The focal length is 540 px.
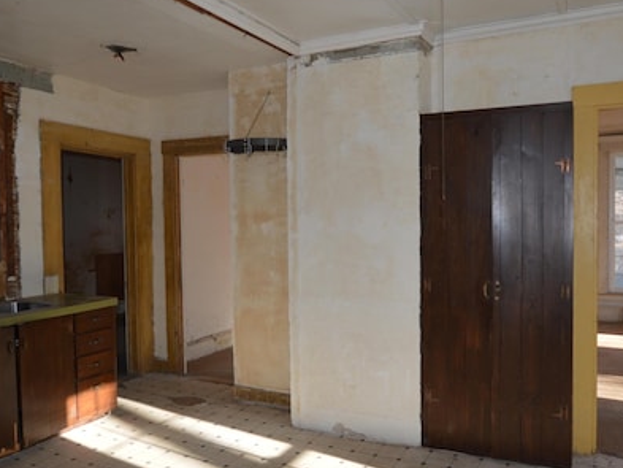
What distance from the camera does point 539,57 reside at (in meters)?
3.46

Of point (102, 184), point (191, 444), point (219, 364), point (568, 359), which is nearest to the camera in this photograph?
point (568, 359)

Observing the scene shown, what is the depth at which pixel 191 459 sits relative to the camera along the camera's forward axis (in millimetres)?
3668

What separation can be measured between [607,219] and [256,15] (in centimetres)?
654

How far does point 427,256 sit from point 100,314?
2634mm

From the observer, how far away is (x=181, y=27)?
3586 mm

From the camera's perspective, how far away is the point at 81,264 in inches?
284

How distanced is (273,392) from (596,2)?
3.75 m

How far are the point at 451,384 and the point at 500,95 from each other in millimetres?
1979

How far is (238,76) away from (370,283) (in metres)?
2.17

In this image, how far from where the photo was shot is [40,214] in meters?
4.74

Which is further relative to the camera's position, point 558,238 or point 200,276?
point 200,276

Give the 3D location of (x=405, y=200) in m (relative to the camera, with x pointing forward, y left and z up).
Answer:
(3.71, -0.65, 0.23)

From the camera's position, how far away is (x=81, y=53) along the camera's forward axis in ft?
13.8

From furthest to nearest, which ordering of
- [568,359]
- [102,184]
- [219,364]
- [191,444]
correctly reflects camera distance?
[102,184], [219,364], [191,444], [568,359]

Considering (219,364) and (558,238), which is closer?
(558,238)

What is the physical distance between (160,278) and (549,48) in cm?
425

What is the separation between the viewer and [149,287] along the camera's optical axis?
228 inches

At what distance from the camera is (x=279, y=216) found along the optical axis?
4.62m

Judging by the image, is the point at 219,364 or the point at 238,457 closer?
the point at 238,457

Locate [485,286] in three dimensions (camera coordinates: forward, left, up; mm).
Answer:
(3496, -1155, -346)

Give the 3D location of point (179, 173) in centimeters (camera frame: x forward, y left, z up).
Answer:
(570, 134, 62)

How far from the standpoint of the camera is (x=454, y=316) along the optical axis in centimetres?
360
